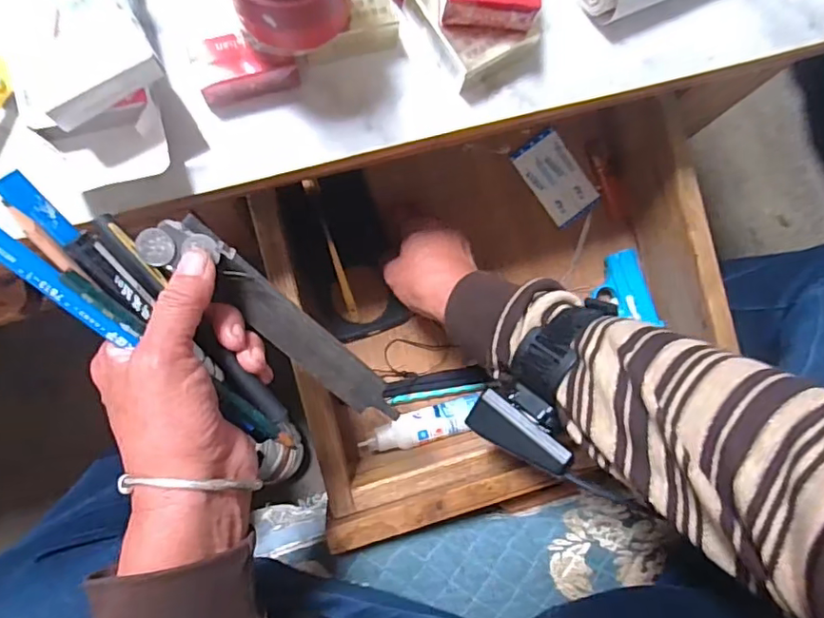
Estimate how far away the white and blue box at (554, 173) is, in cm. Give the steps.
Endpoints: (528, 141), (582, 216)
Actual span ≈ 9.1 cm
Span in pixels = √((582 − 528)² + (216 − 141)²) = 92 px
Focal length ≈ 550 px
Distance from the camera = focal length × actual span / span in pixels = 550 × 9.1 / 92 = 54.4 cm
